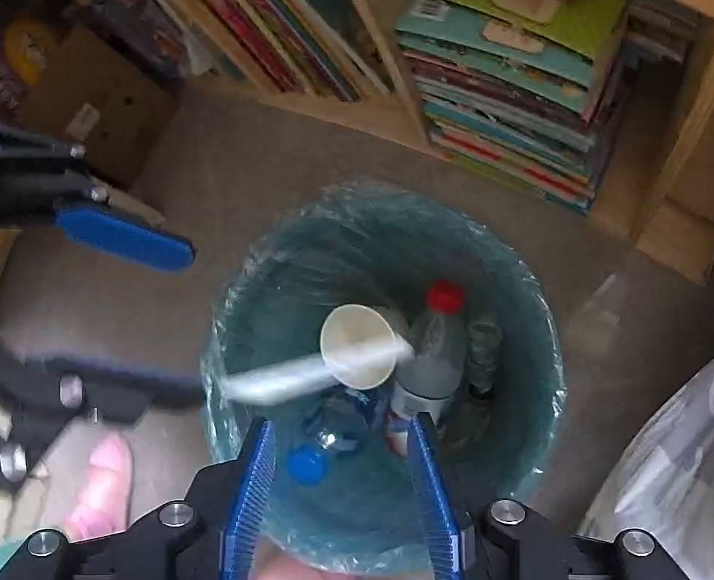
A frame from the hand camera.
In terms of distance to the camera, between the bin at x=545, y=354 and the cardboard box at x=90, y=105 the larger belongs to the cardboard box.
In terms of distance to the camera, between point x=478, y=138 and point x=95, y=325 the larger belongs to point x=95, y=325.
In terms of distance to the camera, between point x=580, y=309 and point x=643, y=461 the larger belongs to point x=580, y=309.
In terms of distance to the camera, between point x=488, y=45 and point x=59, y=521 the larger belongs to point x=59, y=521.
Point x=661, y=443 lies at roughly 23.0 centimeters from the camera.
The distance of the cardboard box at x=90, y=105 from the bin at x=545, y=354 is about 77.3 centimeters.
